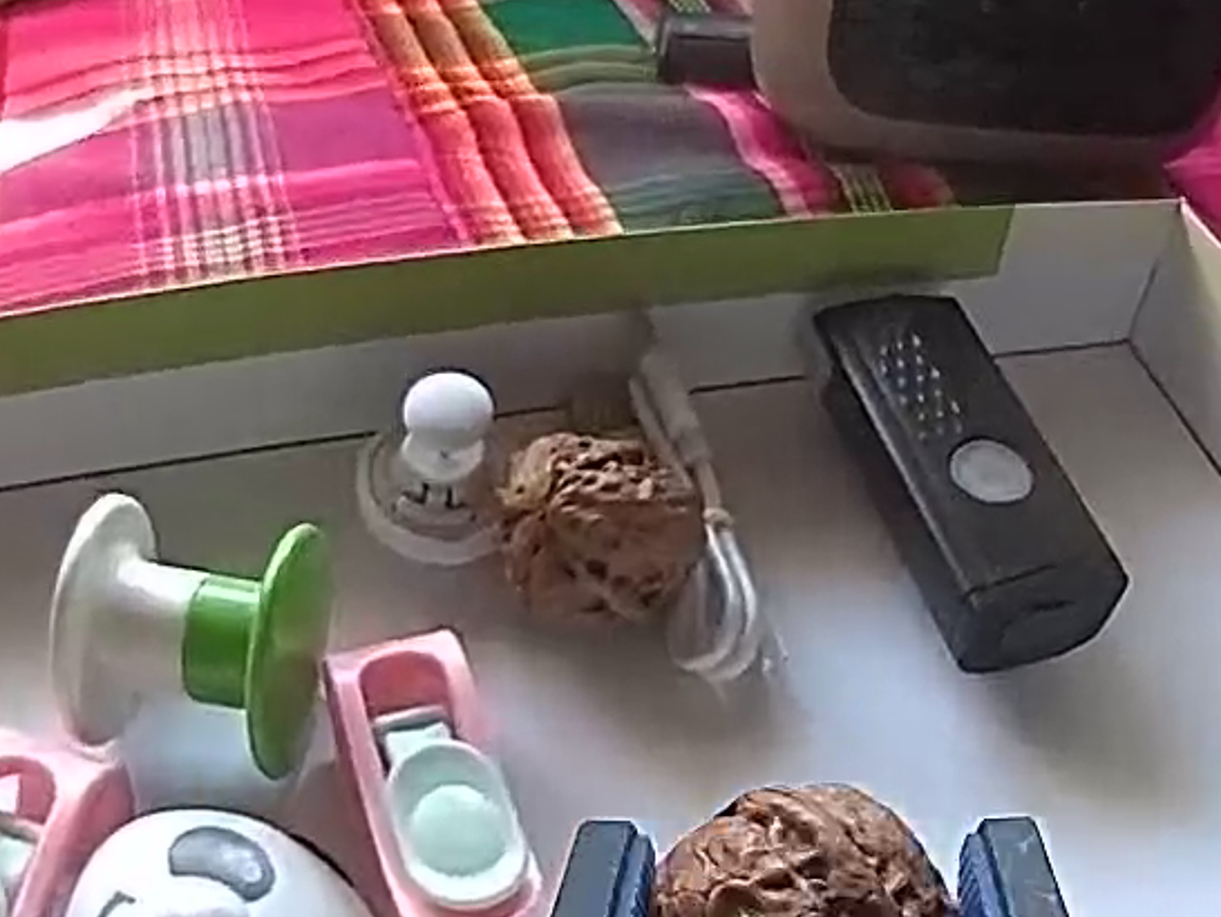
Which horizontal direction must the black remote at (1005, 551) itself travel to be centred in the picture? left
is the black remote less than 0.012 m across
Write 1 for yes and 0 for no. 0
